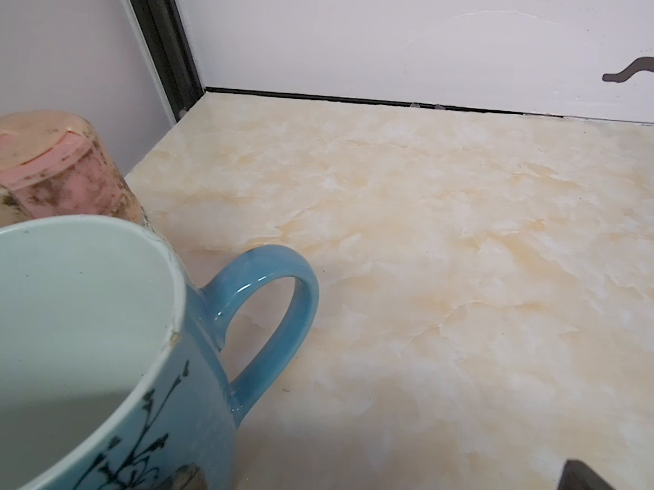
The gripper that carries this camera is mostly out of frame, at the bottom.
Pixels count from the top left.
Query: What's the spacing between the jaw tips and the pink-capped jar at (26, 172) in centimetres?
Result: 13.2 centimetres
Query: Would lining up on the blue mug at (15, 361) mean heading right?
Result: No
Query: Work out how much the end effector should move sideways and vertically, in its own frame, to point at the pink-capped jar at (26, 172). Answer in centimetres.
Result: 10.4 centimetres left / 6.4 centimetres up
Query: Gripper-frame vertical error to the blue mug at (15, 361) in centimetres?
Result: 1.5 centimetres up
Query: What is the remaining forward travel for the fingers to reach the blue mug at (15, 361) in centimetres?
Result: 2.9 centimetres
